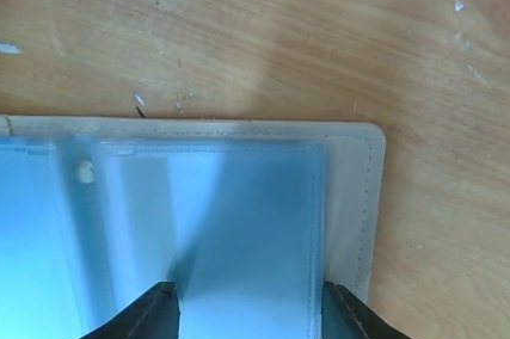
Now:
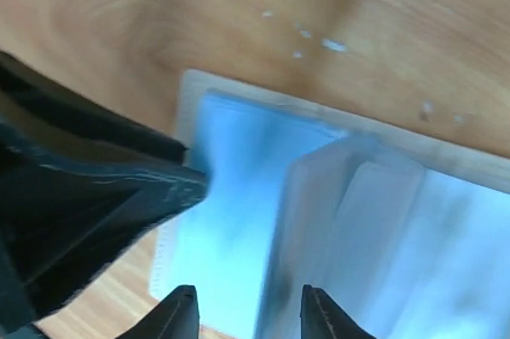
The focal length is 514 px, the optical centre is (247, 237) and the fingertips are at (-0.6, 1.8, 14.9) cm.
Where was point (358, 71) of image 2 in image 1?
[47, 71]
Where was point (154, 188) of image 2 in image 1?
out of view
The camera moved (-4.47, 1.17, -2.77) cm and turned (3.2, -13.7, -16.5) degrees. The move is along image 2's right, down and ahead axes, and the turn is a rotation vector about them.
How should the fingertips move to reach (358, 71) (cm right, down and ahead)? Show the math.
Same point in image 1: (47, 71)
Lens distortion: small
Corrected for the turn = (47, 71) rotated by (-3.2, 13.7, 16.5) degrees = (226, 80)
Disparity in x = 226 - 358 = -132 px
Pixels from centre = 226 - 247 = -21 px
Depth = (focal length * move right - pixels from centre * move ahead) / disparity = (514 * (-4.47) - (-21) * (-2.77)) / (-132) = (-2297.58 - 58.17) / (-132) = -2355.75 / (-132) = 17.8 cm
Right of the camera = (x - centre x) * depth / focal length = (358 - 247) * 17.8 / 514 = 3.8 cm
Down from the camera = (y - centre y) * depth / focal length = (71 - 237) * 17.8 / 514 = -5.7 cm
Offset = (right, down, depth) - fingertips = (3.8, -5.7, 17.8) - (-0.6, 1.8, 14.9) = (4.4, -7.5, 2.9) cm
Between the fingers? no
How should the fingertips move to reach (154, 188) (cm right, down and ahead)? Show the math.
Same point in image 1: out of view, so can't triangulate
Depth by eye ≈ 17.7 cm
Right of the camera = (x - centre x) * depth / focal length = (154 - 247) * 17.7 / 514 = -3.2 cm
Down from the camera = (y - centre y) * depth / focal length = (188 - 237) * 17.7 / 514 = -1.7 cm
Offset = (right, down, depth) - fingertips = (-3.2, -1.7, 17.7) - (-0.6, 1.8, 14.9) = (-2.6, -3.5, 2.8) cm
Between the fingers? no
